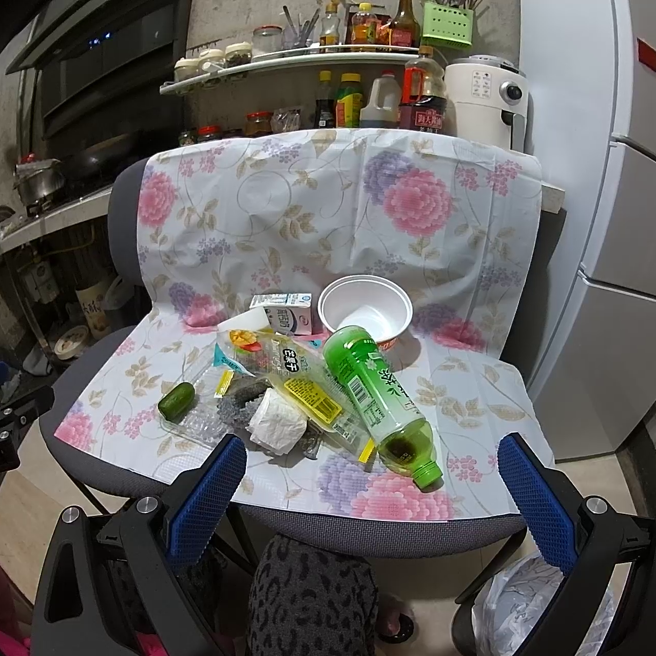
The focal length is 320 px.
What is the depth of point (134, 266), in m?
0.521
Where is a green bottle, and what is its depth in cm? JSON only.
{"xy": [378, 396], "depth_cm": 34.9}
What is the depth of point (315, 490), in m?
0.320
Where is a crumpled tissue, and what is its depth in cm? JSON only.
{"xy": [278, 424], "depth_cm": 32.0}
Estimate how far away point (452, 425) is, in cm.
40.4
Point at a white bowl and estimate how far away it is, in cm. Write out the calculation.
Location: (365, 311)
Opposite edges: (319, 296), (411, 317)
Apparent size = √((411 - 319)² + (317 - 296)²) = 94 px
True size ≈ 15.1 cm
Distance = focal length × true size / apparent size = 320 × 15.1 / 94 = 51.4 cm
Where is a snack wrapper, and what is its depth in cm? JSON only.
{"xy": [286, 370], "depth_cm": 35.3}
